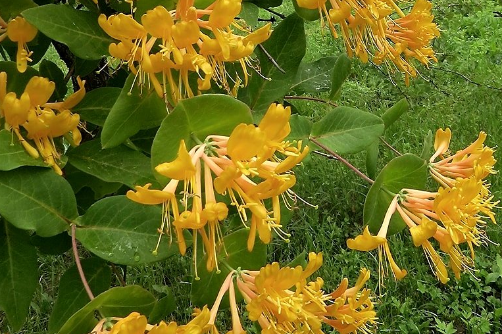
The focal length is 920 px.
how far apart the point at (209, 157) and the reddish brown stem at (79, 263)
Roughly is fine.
It's about 117 millimetres.
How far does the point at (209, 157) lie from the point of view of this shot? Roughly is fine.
The point at (209, 157) sits about 469 millimetres away.
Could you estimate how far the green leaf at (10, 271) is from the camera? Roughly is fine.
It's roughly 524 millimetres from the lens.
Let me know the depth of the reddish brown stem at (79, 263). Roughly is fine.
Its depth is about 522 millimetres.
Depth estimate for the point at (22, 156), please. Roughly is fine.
The depth is 496 millimetres.
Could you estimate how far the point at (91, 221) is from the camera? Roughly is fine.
Its depth is about 511 millimetres.
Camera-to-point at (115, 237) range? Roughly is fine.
Estimated at 503 millimetres.
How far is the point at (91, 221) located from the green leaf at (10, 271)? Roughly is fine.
They're about 60 millimetres apart.
